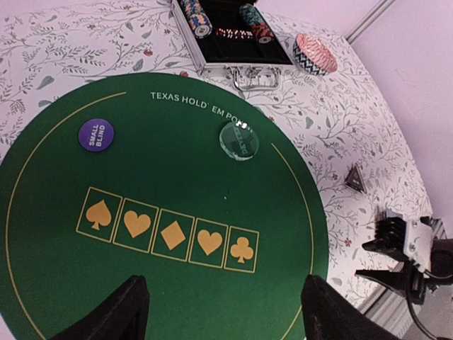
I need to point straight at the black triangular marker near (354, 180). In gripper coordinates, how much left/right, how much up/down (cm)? Right 25.3 centimeters and down 12.1 centimeters.
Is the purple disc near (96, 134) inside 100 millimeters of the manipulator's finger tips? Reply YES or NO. NO.
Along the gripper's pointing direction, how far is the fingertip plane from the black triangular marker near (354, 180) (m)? Approx. 0.311 meters.
